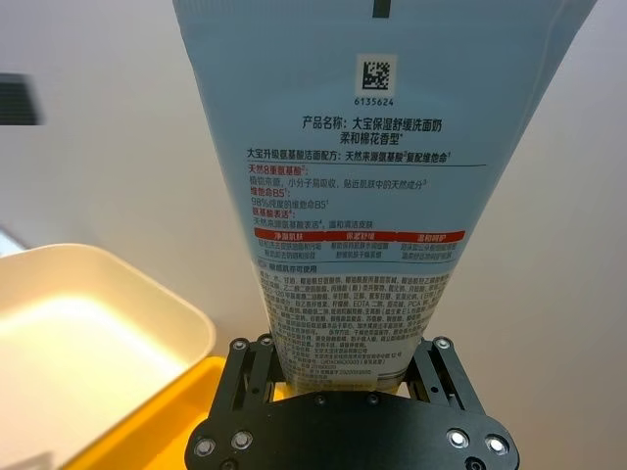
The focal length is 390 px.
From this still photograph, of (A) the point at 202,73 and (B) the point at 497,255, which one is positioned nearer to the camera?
(A) the point at 202,73

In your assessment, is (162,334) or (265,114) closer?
(265,114)

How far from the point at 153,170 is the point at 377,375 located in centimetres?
35.2

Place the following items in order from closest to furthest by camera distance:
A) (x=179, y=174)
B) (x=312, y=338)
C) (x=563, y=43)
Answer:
1. (x=563, y=43)
2. (x=312, y=338)
3. (x=179, y=174)

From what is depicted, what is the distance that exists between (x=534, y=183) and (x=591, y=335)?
0.355 ft

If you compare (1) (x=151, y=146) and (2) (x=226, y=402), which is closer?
(2) (x=226, y=402)

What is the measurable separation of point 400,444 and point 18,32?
579mm

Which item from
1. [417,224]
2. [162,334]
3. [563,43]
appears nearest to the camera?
[563,43]

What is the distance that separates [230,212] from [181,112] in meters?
0.11

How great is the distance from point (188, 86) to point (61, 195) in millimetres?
260

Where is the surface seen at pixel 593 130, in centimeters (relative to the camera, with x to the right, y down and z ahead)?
(16.4, -6.2, 22.5)

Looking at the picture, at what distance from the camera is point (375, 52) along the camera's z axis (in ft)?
0.23

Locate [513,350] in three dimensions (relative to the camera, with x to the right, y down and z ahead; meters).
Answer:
(0.144, 0.084, 0.278)

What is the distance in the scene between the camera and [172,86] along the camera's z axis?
363mm

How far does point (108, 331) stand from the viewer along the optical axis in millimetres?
458

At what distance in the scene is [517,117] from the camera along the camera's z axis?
7.6 centimetres

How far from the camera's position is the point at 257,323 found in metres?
0.39

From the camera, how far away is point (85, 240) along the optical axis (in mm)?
485

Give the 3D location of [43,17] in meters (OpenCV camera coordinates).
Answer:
(-0.297, -0.239, 0.418)

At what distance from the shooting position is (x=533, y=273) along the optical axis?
260 mm

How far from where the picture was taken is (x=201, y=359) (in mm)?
366

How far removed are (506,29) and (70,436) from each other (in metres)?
0.44

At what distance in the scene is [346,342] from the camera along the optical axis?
122 mm
